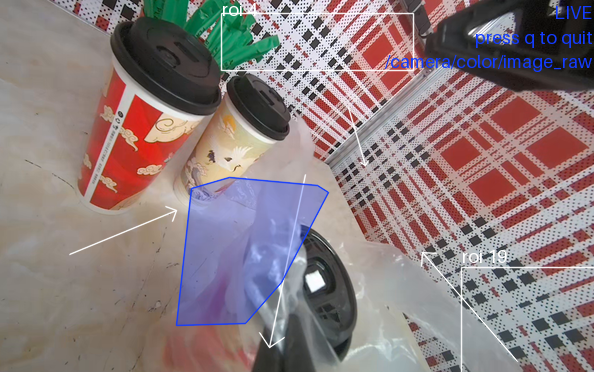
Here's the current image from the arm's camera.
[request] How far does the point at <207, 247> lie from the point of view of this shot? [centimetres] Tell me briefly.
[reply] It's roughly 32.9 centimetres from the lens.
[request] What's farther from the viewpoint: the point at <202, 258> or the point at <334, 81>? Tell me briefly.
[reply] The point at <334, 81> is the more distant one.
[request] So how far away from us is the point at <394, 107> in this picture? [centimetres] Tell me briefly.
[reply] It's about 87.1 centimetres away.
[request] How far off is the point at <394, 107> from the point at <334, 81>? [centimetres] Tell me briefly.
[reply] That's roughly 25.4 centimetres.
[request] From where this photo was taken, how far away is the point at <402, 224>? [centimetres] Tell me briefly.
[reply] 77.9 centimetres or so.
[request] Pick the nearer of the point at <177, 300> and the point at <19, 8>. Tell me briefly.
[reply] That would be the point at <177, 300>.
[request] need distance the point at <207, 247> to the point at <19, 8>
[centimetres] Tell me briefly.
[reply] About 41.6 centimetres, straight-line.
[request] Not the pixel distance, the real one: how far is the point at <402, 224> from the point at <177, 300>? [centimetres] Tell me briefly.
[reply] Around 68.7 centimetres, point to point.
